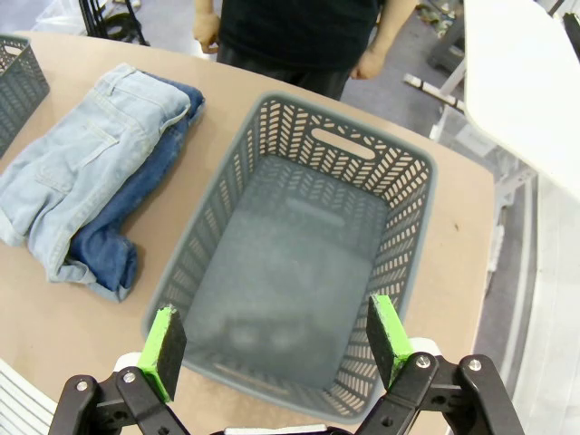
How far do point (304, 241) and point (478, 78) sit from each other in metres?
0.582

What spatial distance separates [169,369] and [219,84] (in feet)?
1.639

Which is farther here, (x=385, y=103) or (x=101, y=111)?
(x=385, y=103)

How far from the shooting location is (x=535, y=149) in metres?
0.577

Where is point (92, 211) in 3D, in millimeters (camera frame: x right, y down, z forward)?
(-221, -16, 325)

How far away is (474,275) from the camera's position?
450 millimetres

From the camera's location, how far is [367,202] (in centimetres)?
46.1

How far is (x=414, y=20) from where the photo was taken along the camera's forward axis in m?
2.018

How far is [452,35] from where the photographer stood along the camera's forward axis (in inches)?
61.98

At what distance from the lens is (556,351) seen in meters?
1.017

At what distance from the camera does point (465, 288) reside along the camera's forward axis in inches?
17.39

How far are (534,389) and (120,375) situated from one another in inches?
63.92

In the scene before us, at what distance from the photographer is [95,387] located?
0.266 ft

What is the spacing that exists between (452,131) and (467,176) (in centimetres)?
129.7

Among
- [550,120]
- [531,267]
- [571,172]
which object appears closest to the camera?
[571,172]

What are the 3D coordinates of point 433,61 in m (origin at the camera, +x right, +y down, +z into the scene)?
(0.915, -1.050, 1.782)

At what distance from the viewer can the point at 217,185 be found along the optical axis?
1.061 feet

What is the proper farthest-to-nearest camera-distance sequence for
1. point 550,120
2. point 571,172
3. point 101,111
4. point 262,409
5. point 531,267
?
1. point 531,267
2. point 550,120
3. point 571,172
4. point 101,111
5. point 262,409

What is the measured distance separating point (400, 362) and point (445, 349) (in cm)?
38.5

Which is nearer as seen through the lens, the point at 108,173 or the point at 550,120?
the point at 108,173

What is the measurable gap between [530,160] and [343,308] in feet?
1.759

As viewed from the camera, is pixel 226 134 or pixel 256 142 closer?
pixel 256 142

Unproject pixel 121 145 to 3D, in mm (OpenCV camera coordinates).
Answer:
(-194, -93, 341)
